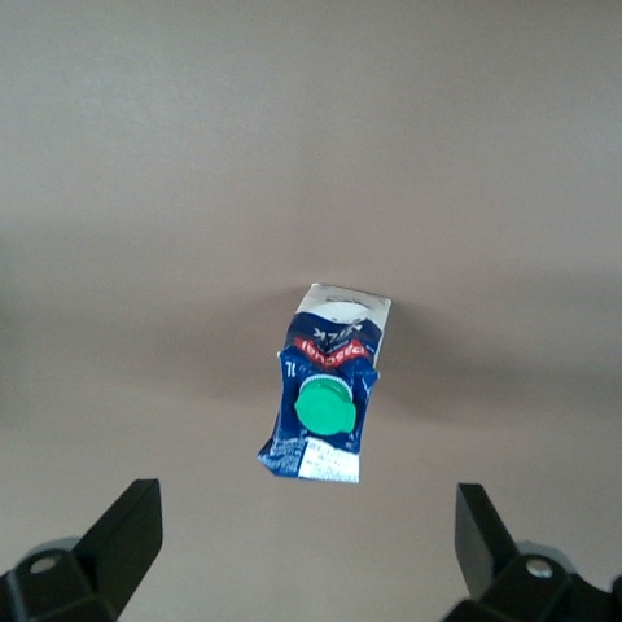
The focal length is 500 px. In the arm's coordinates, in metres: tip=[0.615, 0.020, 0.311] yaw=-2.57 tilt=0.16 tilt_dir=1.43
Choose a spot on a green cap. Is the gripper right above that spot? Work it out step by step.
Green cap: pixel (324, 407)
Where the gripper would land: (349, 360)
Gap right in the image ~ -0.012 m
Gap up in the image ~ -0.021 m
Image right, in the arm's axes = (cos(yaw), sin(yaw)) = (cos(-2.57), sin(-2.57)) = (-0.841, -0.541)
Image up, in the arm's axes = (-sin(yaw), cos(yaw)) = (0.541, -0.841)
Move = gap right * image right + gap up * image up = -0.012 * (-0.841, -0.541) + (-0.021) * (0.541, -0.841) = (-0.001, 0.024) m
Target = tip + move = (0.615, 0.020) + (-0.001, 0.024) = (0.614, 0.044) m
Distance to move = sqrt((-0.001)**2 + 0.024**2) = 0.024 m
Lined up (within 0.02 m)? 0.024 >= 0.02, so no
